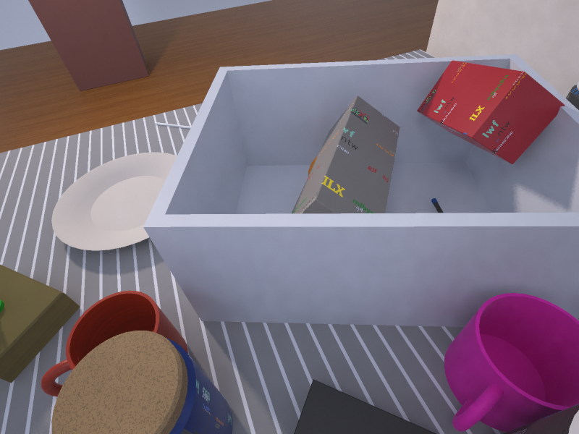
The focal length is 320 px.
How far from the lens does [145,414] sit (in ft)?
0.58

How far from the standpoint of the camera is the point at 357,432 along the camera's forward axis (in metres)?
0.26

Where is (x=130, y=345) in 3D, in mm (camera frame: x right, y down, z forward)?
(-103, 84, 205)

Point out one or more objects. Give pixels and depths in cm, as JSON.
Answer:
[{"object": "plate", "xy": [111, 202], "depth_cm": 51.6}, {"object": "box", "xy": [352, 165], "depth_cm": 32.4}, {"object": "mug", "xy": [522, 355], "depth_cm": 32.1}]

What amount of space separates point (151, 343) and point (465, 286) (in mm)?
262

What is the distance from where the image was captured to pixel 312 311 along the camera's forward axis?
0.34 metres

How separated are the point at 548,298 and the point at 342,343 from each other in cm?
20.0

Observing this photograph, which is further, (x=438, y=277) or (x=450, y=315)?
(x=450, y=315)

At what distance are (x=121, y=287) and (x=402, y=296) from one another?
344 mm

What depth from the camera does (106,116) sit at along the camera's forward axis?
234.5 cm

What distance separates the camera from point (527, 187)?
37.5 centimetres

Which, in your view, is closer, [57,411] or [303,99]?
[57,411]

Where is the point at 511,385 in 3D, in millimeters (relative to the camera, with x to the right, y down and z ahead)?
(162, 123, 231)

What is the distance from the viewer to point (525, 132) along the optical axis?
1.101 ft

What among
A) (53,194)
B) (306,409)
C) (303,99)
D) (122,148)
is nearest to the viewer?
(306,409)

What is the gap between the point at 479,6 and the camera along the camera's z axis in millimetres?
712

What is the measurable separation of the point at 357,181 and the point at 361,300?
0.12 m

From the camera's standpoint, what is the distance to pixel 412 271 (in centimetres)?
27.3
